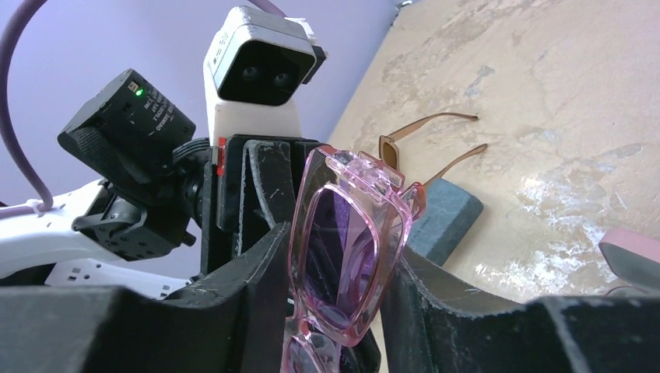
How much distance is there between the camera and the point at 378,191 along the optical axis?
10.3cm

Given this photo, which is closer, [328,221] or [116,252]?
[328,221]

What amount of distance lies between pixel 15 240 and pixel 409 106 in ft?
1.844

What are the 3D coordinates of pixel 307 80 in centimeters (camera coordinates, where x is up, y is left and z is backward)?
(6.2, 1.6, -18.8)

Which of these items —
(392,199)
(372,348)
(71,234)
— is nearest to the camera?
(392,199)

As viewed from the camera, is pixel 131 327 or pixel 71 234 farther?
pixel 71 234

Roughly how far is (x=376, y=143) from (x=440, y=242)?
29.4cm

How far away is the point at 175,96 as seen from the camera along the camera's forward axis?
0.676 metres

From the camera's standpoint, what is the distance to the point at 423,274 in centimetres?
9.0

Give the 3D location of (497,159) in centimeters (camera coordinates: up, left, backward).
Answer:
(4.0, -20.2, -42.1)

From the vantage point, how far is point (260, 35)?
0.151 meters

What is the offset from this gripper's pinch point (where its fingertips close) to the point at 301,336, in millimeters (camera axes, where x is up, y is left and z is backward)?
(-32, 12, 13)

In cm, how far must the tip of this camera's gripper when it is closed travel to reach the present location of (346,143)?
58.9

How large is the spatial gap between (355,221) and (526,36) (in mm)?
516

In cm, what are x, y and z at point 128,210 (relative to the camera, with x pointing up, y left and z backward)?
(-1.5, 16.0, -25.9)

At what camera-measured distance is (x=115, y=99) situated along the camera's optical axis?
0.194 metres

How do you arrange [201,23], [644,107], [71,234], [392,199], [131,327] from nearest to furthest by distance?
1. [131,327]
2. [392,199]
3. [71,234]
4. [644,107]
5. [201,23]

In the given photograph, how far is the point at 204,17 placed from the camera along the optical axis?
0.681 m

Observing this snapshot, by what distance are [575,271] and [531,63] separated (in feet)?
0.958

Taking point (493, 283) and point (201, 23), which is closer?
point (493, 283)

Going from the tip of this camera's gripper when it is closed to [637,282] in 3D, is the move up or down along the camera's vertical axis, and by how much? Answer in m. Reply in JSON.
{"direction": "down", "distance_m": 0.041}

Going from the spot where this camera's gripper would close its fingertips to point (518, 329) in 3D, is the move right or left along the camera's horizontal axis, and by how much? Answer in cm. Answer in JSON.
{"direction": "right", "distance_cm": 2.2}

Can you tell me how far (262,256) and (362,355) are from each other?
7.8 centimetres

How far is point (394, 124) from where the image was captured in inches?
24.44

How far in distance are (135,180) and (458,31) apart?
0.602 m

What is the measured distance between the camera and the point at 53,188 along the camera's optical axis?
1.955 ft

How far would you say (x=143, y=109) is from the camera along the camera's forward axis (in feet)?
0.673
